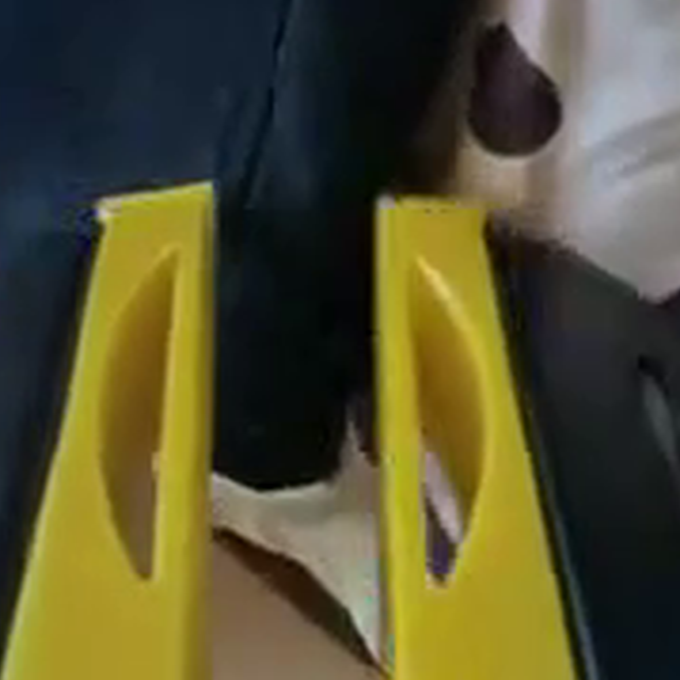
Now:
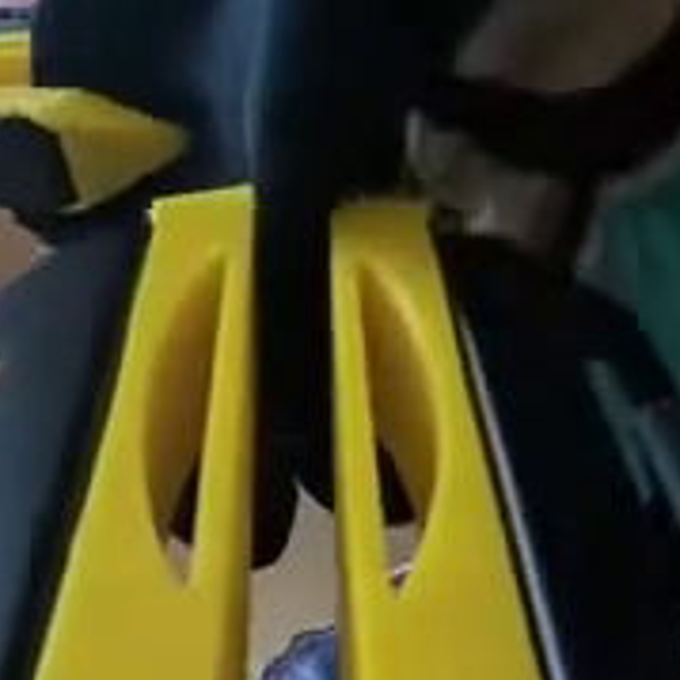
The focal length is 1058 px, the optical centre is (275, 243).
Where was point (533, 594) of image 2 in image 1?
moved
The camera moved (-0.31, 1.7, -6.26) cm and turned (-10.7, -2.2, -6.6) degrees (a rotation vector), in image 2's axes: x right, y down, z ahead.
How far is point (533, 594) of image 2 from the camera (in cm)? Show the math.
In image 1: it moved, so can't triangulate
Estimated depth ≈ 7.5 cm
